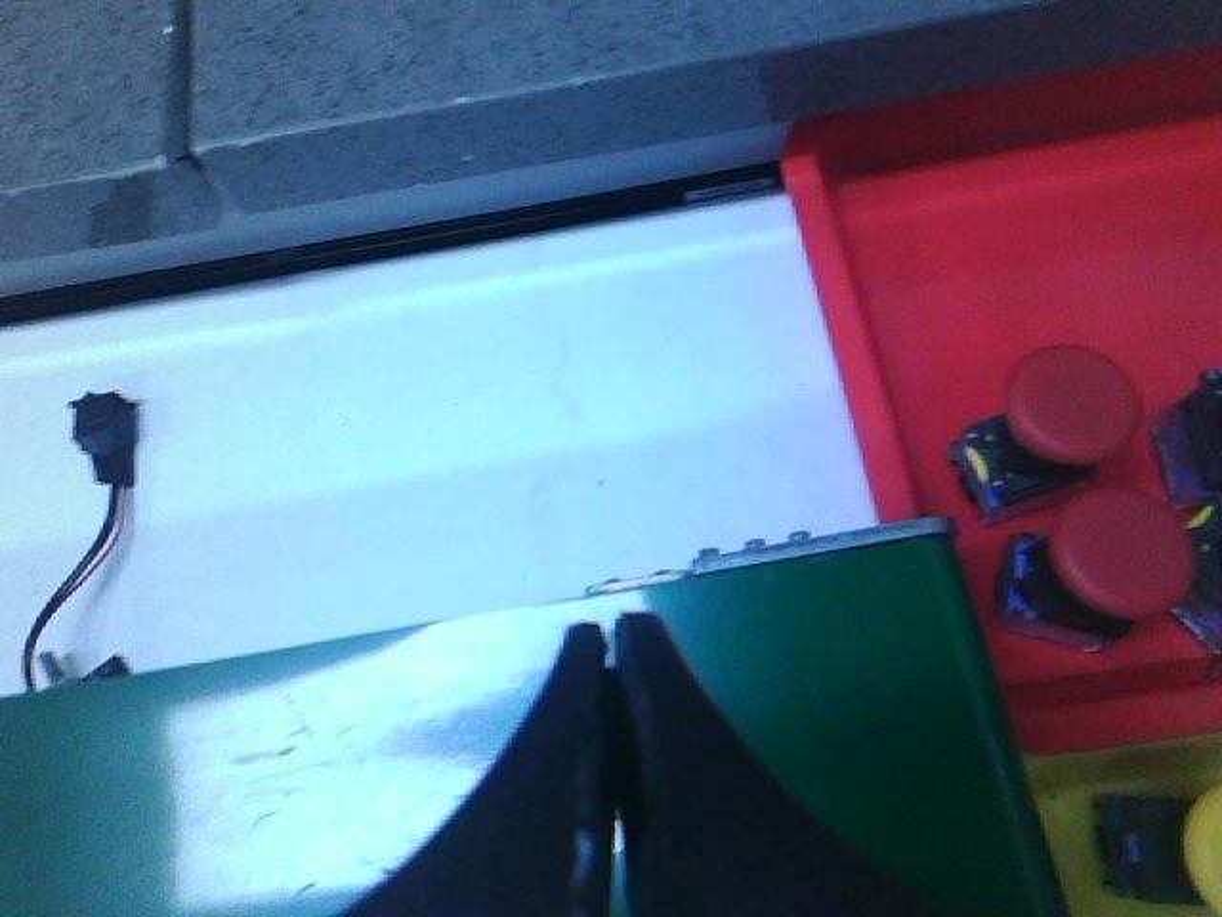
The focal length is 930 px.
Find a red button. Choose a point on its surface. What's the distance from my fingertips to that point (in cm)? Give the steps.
Where the fingertips would meet: pixel (622, 692), depth: about 11.7 cm
Red button: pixel (1072, 402), depth: about 27.1 cm
Forward = object depth - fingertip depth = 27.1 - 11.7 = 15.4 cm
Right of the fingertips: about 13.0 cm
Down from the fingertips: about -4.2 cm
Total distance = sqrt(forward^2 + right^2 + down^2) = sqrt(15.4^2 + 13.0^2 + (-4.2)^2) = 20.6 cm
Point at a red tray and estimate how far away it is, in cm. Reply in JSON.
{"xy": [986, 224], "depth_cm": 38.1}
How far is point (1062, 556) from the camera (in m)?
0.260
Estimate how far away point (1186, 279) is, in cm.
36.1
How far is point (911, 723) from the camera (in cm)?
25.4
